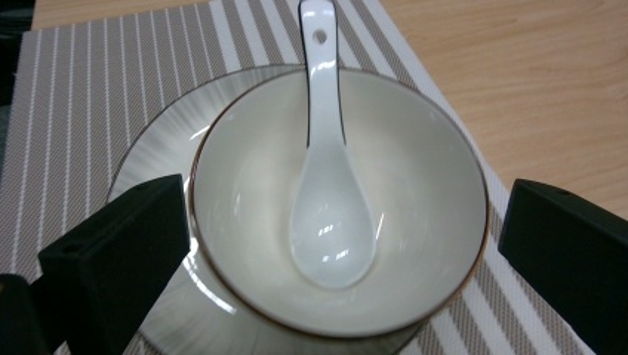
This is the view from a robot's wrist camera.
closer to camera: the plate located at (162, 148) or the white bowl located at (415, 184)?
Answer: white bowl
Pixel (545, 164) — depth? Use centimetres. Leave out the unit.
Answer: 21.7
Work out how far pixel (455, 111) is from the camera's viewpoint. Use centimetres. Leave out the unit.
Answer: 23.7
